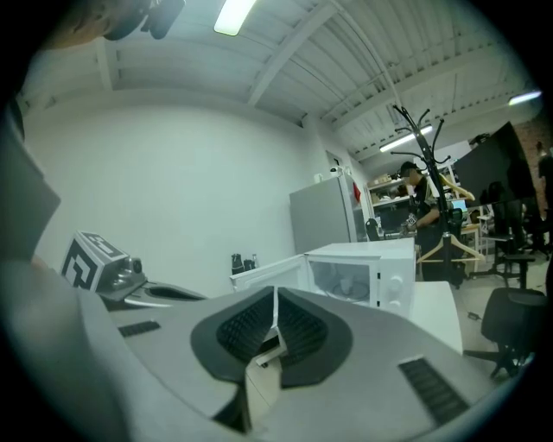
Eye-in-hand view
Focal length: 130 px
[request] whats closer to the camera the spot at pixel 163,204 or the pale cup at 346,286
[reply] pale cup at 346,286
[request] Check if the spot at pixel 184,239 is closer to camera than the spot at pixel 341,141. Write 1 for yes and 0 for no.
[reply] 1
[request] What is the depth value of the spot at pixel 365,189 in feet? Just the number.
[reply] 9.3
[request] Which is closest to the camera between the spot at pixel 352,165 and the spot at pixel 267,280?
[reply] spot at pixel 267,280
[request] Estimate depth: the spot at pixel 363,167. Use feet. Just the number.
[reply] 10.3
